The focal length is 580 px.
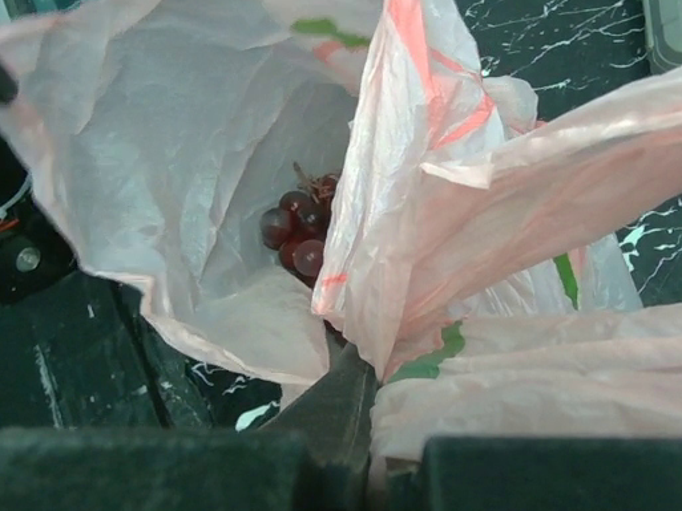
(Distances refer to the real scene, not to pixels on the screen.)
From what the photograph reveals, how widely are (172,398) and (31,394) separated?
4.12 inches

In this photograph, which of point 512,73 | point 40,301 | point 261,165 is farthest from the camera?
point 40,301

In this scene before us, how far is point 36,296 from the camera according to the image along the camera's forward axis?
0.45 metres

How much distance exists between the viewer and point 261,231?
0.35m

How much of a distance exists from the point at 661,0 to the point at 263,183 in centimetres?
27.7

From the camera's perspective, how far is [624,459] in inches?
1.27

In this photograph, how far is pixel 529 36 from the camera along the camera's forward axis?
41.6 cm

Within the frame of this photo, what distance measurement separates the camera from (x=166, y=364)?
1.337ft

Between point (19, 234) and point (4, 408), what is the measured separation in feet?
0.44

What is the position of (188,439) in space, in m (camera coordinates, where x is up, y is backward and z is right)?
(-0.011, -0.035, -0.009)

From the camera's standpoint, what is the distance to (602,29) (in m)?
0.40

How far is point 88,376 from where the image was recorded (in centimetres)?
41.6

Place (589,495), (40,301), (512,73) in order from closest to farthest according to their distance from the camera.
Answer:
1. (589,495)
2. (512,73)
3. (40,301)

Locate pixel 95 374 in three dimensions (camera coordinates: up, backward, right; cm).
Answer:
(-8.3, -41.5, -17.0)

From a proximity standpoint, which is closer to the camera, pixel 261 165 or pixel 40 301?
pixel 261 165

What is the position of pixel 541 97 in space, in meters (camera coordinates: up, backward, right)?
(0.112, -0.396, 0.142)

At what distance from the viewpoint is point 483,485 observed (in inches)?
1.26

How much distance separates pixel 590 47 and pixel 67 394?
1.456 ft

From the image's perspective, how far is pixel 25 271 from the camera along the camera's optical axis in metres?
0.46

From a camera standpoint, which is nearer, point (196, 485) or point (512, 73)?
point (196, 485)

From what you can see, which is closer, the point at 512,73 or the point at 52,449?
the point at 52,449

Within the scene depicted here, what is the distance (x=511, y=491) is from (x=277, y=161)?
1.021 ft

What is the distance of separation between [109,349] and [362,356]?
0.35m
